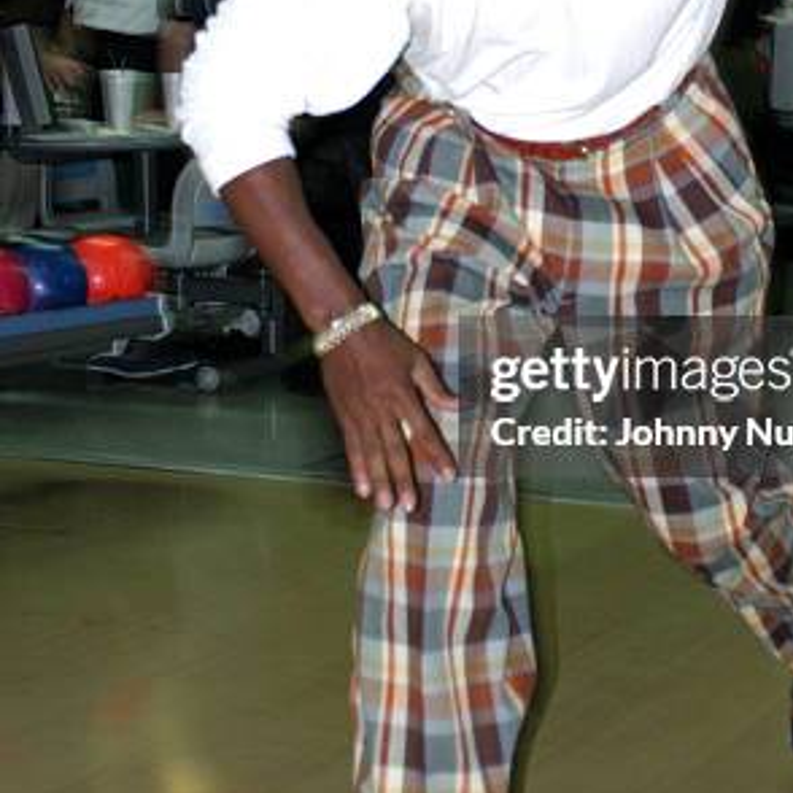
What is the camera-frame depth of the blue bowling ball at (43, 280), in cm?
335.9
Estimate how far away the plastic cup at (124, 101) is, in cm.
570.7
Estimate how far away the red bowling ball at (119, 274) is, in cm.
351.0
